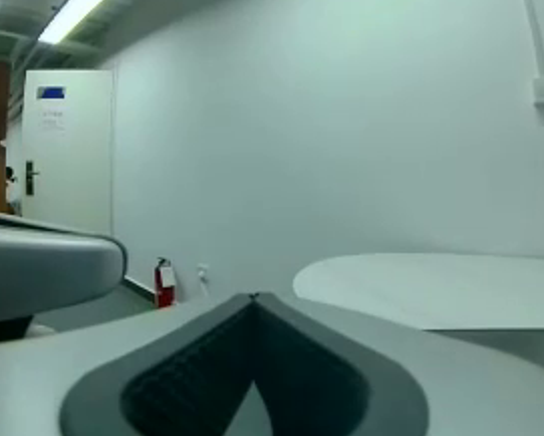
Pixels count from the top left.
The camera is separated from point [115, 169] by 2.61 m.
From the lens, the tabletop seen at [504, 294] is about 0.70 m away.
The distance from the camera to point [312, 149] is 1.36 m.
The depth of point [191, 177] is 1.91 m.
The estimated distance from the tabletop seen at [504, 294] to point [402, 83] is 0.83 m.
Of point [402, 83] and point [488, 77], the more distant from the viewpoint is point [402, 83].
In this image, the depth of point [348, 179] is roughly 1.28 m.
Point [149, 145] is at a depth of 2.20 m.
